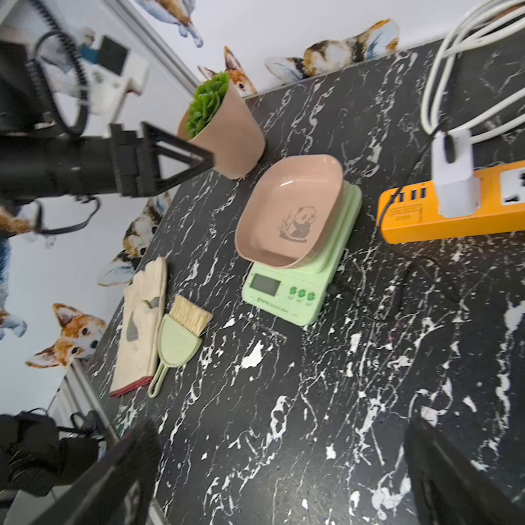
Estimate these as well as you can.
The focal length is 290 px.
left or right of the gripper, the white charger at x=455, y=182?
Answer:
Right, as far as I can tell.
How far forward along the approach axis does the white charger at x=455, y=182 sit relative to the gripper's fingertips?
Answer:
0.178 meters from the fingertips.
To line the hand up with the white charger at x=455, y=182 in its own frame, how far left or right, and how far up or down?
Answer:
Shift 0.137 meters to the right and 0.039 meters up.
